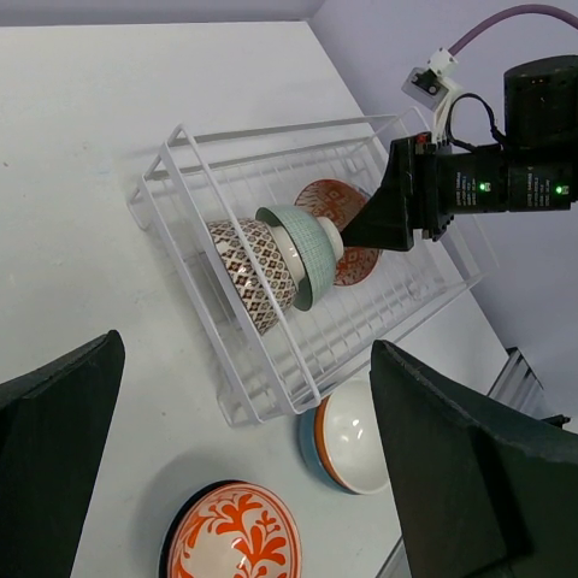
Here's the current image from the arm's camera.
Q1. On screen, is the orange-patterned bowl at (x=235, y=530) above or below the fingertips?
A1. below

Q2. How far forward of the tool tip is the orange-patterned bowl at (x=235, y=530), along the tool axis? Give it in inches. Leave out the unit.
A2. 0.7

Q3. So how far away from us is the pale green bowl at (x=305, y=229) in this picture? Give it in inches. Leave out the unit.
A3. 17.0

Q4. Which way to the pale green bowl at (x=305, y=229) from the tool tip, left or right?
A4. right

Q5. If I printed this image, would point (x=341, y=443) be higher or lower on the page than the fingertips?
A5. lower

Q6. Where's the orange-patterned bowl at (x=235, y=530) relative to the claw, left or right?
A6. left

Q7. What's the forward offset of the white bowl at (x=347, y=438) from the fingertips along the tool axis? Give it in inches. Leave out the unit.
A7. 5.1

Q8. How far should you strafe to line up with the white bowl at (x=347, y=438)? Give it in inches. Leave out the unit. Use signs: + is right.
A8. 3.8

